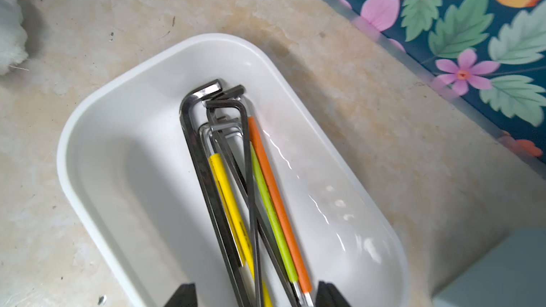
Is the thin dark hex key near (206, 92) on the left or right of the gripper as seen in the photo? Left
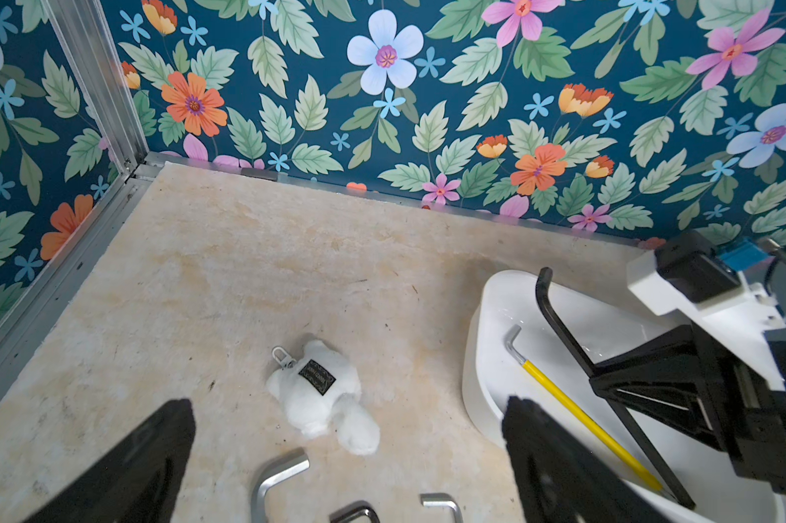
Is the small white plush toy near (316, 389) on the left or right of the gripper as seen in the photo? Left
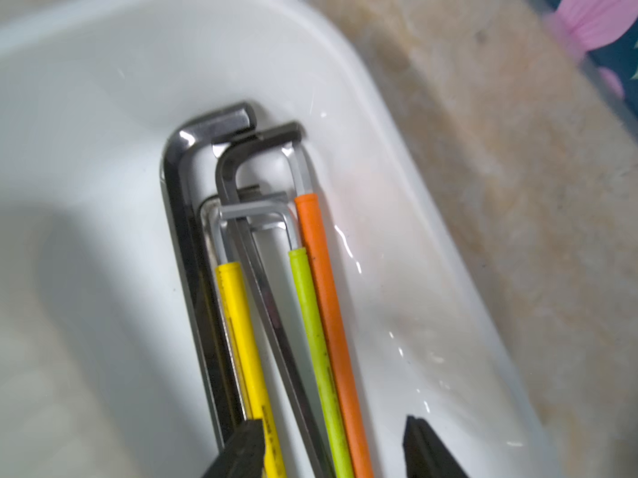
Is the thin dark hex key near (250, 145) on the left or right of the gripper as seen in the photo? Left
